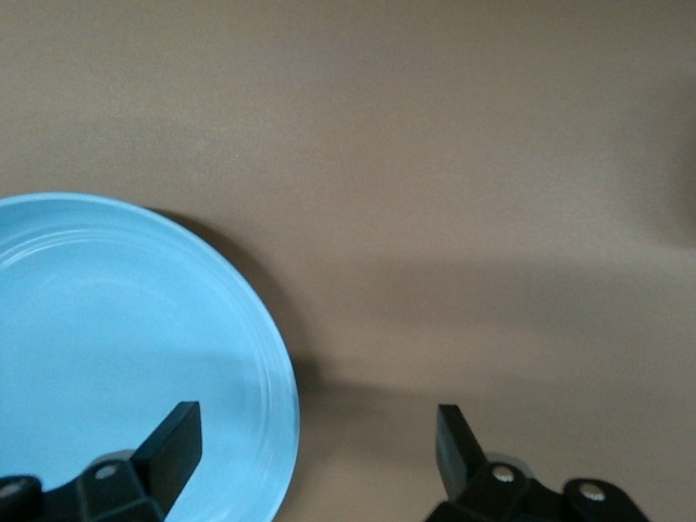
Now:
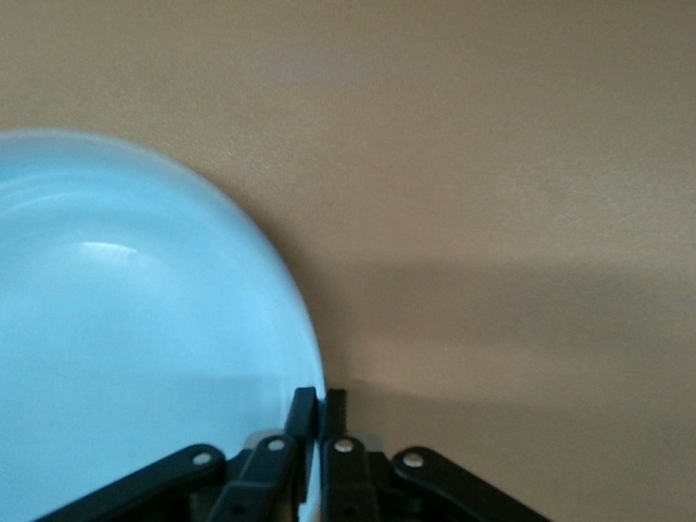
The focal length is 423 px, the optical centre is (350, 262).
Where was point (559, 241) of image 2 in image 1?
[477, 218]
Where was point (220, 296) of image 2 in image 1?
[196, 261]
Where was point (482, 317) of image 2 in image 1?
[414, 280]
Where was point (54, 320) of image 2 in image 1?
[55, 282]
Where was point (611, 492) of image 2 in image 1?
[519, 423]
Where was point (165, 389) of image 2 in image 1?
[150, 340]
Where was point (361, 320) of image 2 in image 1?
[315, 282]
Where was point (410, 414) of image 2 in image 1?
[356, 361]
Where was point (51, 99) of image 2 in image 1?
[49, 93]
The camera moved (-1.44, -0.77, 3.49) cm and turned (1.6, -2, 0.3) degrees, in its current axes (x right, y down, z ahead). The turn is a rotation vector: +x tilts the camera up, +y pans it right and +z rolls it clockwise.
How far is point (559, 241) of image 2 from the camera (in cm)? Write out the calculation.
Same point in image 1: (477, 218)
Lens distortion: small
With the camera's turn undone = (477, 218) rotated by (-1.6, 2, -0.3) degrees = (493, 229)
Shift in x = 493 - 559 = -66 px
Pixels from centre = 493 - 350 = 143 px
Depth = (focal length · move right - pixels from centre · move ahead) / shift = (423 · (-1.44) - 143 · 3.49) / (-66) = (-609.12 - 499.07) / (-66) = -1108.19 / (-66) = 16.8 cm
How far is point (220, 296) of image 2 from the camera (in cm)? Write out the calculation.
Same point in image 1: (196, 261)
Lens distortion: small
With the camera's turn undone = (196, 261) rotated by (-1.6, 2, -0.3) degrees = (212, 274)
Shift in y = 274 - 296 = -22 px
Pixels from centre = 274 - 262 = 12 px
Depth = (focal length · move down - pixels from centre · move ahead) / shift = (423 · (-0.77) - 12 · 3.49) / (-22) = (-325.71 - 41.88) / (-22) = -367.59 / (-22) = 16.7 cm
